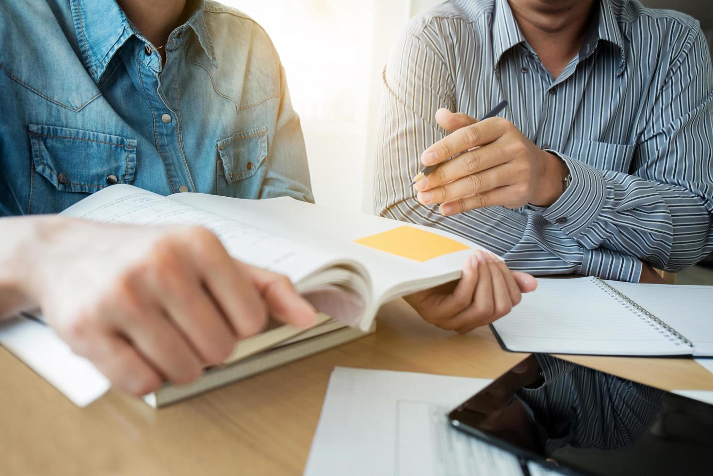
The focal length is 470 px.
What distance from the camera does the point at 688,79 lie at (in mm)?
1066

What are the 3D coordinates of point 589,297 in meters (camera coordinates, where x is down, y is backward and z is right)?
(0.08, -0.67, 0.33)

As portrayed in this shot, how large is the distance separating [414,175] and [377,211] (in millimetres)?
122

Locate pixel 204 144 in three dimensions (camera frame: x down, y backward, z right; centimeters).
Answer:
(-17, -84, -27)

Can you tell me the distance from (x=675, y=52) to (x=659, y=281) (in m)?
0.56

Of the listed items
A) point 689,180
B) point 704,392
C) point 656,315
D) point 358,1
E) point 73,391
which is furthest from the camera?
point 358,1

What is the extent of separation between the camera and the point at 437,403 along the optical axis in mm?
380

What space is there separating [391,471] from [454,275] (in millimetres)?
207

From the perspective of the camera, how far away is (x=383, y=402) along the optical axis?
38 cm

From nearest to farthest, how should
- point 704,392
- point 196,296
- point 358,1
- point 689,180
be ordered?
point 196,296 < point 704,392 < point 689,180 < point 358,1

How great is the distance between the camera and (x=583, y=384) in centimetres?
42

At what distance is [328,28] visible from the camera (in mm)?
2432

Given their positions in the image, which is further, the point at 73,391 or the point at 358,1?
the point at 358,1

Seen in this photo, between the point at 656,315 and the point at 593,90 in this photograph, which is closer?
the point at 656,315

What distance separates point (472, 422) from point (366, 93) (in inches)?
93.0

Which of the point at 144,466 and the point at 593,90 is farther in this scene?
the point at 593,90

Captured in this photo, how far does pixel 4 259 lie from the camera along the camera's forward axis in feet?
1.16

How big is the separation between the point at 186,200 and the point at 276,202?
0.41ft

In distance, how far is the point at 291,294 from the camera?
31 cm

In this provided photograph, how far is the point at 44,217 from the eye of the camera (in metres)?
0.38

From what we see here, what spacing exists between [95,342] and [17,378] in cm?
16

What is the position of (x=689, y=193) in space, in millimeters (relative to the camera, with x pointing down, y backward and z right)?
(-91, -958, 674)

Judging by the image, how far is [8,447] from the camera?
304 millimetres
